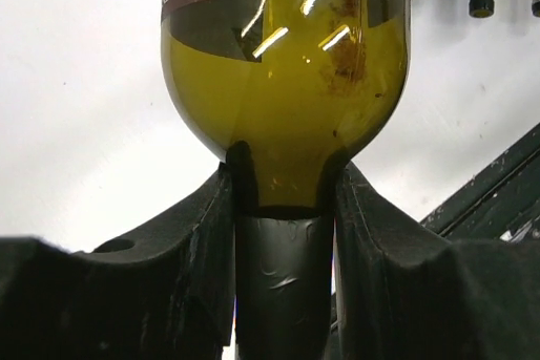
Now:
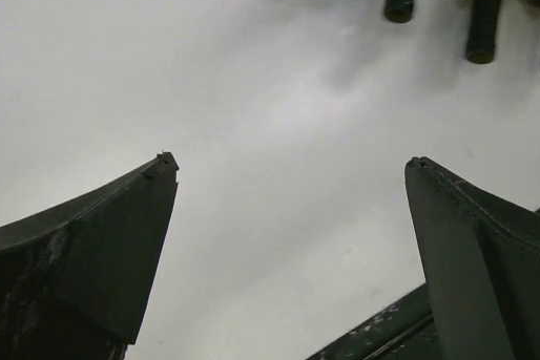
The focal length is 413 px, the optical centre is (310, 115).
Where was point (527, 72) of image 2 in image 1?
[523, 15]
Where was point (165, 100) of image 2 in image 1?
hidden
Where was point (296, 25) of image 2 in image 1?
hidden
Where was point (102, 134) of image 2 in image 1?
hidden
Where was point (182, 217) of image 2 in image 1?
hidden
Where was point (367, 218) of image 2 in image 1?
[413, 147]
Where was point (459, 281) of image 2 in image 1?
on the gripper
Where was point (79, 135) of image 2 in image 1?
hidden
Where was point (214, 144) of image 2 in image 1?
hidden
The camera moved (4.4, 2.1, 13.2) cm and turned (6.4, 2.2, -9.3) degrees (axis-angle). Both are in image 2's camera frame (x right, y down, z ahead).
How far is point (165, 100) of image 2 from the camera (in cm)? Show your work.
Match in image 1: hidden, so can't triangulate
Depth ≈ 36.6 cm
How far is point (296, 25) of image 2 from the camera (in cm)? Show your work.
Match in image 1: hidden, so can't triangulate
Depth ≈ 40.9 cm
